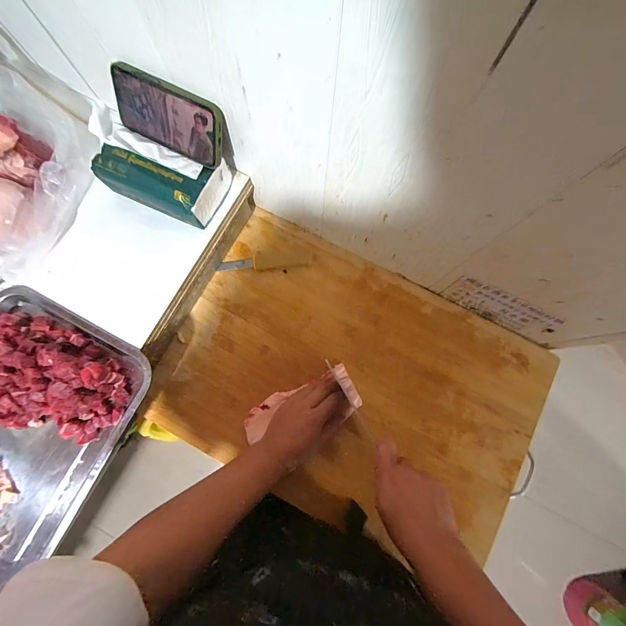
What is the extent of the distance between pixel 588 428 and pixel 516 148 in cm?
156.0

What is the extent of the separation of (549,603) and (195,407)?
5.179 ft

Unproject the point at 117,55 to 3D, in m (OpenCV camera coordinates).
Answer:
(-0.222, -0.293, 0.366)

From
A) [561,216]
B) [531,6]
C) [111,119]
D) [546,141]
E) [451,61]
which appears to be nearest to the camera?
[531,6]

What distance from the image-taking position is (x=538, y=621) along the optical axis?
118.2 centimetres

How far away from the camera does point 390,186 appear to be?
0.340 meters

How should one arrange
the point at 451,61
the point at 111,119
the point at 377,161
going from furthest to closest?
the point at 111,119 > the point at 377,161 > the point at 451,61

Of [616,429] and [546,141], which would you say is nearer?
[546,141]

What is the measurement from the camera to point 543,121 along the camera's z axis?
0.217 metres

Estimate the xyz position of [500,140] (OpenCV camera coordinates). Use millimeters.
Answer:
(140, -129, 240)

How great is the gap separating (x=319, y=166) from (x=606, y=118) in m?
0.249

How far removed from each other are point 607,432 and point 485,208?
1506 mm

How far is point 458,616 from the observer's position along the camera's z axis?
0.272 metres

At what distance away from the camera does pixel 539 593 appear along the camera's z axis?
48.03 inches

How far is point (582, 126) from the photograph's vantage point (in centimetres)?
20.7

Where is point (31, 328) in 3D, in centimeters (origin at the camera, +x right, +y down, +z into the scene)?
(-38.4, 2.2, 43.8)

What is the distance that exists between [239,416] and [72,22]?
530 mm

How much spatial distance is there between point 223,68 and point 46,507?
1.848 feet

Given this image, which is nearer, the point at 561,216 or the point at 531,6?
the point at 531,6

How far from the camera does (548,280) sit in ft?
1.167

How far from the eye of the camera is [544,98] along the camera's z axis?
0.675ft

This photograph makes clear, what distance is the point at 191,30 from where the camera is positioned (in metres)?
0.286

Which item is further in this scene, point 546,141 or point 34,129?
point 34,129
